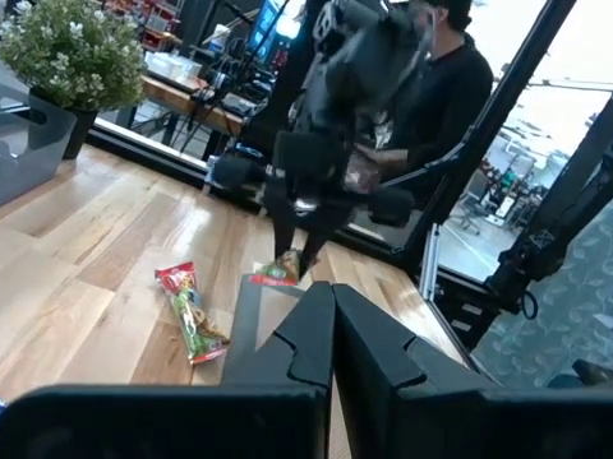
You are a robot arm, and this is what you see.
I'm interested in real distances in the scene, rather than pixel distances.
As the crow flies, pixel (118, 174) to pixel (383, 439) is 25.8 inches.
Along the camera's viewing axis, pixel (383, 439) is 2.5 inches out.
Depth-wise, of pixel (264, 355) and pixel (333, 55), the nearer is pixel (264, 355).
Seen from the camera, of pixel (118, 174) and pixel (173, 313) the further one is pixel (118, 174).
In this image, the depth of pixel (399, 55) is roughly 13.1 inches.
